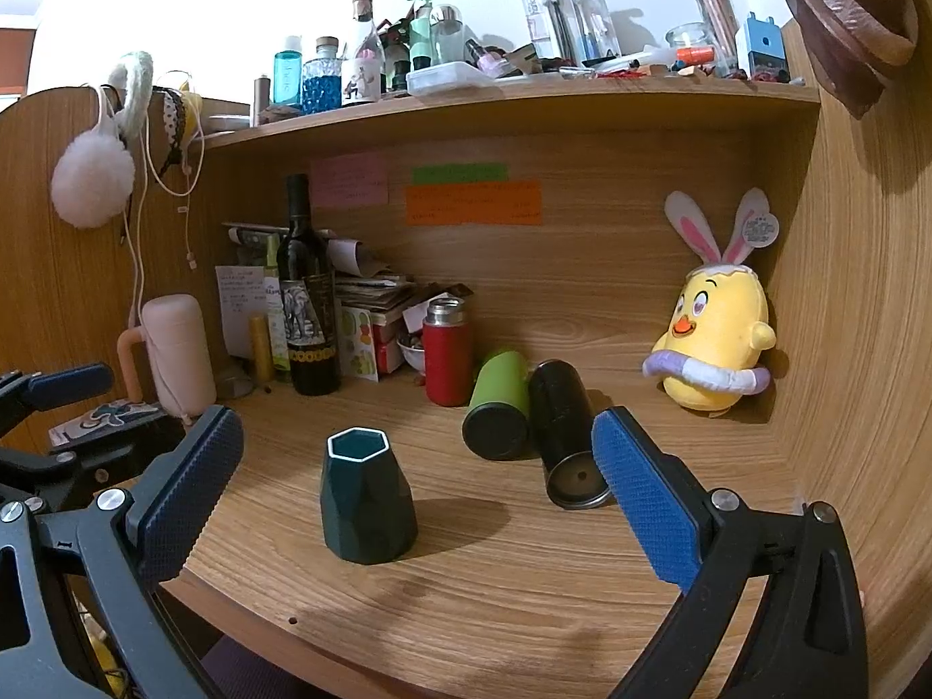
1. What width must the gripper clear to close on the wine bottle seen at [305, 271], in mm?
Approximately 70 millimeters.
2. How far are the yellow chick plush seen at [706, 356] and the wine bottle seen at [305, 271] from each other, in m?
My estimate is 0.487 meters.
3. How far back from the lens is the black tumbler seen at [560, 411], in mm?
The camera is 359 millimeters from the black tumbler seen at [560, 411].
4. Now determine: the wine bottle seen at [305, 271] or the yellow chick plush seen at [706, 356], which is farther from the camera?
Farther: the wine bottle
